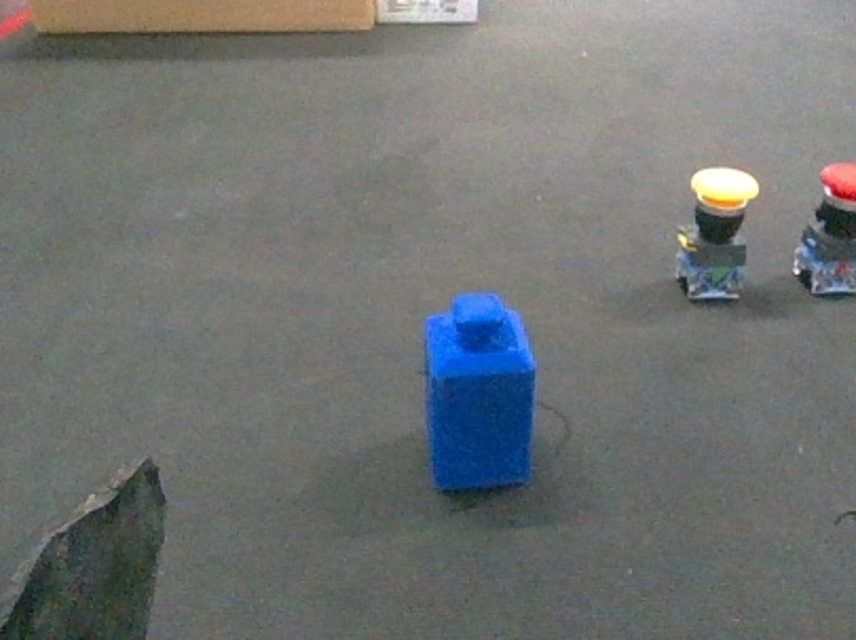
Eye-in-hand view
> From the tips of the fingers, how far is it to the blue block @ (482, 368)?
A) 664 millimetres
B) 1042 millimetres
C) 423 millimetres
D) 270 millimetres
D) 270 millimetres
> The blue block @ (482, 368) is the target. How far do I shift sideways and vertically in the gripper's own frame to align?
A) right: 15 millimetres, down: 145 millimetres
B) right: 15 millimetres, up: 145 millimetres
A) right: 15 millimetres, down: 145 millimetres
